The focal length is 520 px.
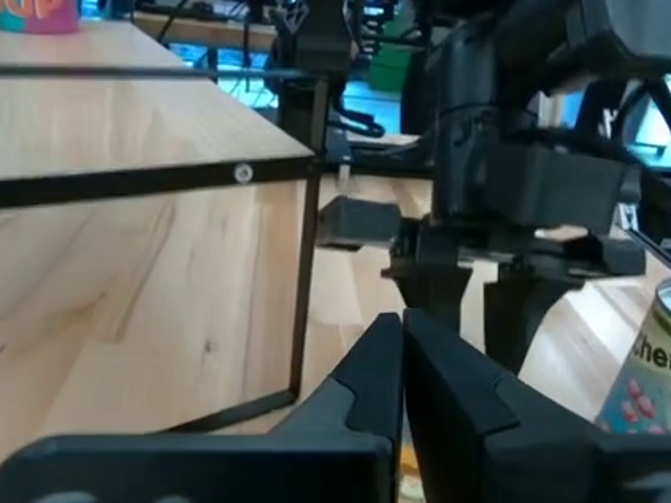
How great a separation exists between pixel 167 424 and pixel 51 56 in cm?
25.2

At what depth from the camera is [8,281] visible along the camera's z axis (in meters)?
0.364

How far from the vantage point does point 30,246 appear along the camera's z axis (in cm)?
40.6

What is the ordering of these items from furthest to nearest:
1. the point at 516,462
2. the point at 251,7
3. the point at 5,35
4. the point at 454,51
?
the point at 251,7 → the point at 5,35 → the point at 454,51 → the point at 516,462

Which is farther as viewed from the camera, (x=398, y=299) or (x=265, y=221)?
(x=265, y=221)

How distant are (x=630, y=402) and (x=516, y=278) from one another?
0.084 metres

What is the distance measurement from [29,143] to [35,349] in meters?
0.159

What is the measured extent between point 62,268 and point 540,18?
0.354 metres

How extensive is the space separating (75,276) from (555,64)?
1.115ft

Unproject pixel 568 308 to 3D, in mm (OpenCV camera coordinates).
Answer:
(188, 46, 407)

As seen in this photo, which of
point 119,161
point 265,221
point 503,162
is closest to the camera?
point 119,161

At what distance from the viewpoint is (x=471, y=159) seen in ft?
0.857

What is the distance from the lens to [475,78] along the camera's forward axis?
263 mm

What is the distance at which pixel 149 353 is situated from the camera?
316 millimetres

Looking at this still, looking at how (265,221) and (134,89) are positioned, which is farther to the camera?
(265,221)

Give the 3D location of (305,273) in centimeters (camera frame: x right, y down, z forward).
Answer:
(-1.4, 1.1, 25.4)

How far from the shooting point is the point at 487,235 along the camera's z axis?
268 millimetres

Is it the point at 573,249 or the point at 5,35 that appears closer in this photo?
the point at 573,249

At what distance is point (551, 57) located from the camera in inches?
8.91

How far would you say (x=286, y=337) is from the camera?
344 millimetres

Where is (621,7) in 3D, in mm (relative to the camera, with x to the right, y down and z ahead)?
(111, -94, 192)

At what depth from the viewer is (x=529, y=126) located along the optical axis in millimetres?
261
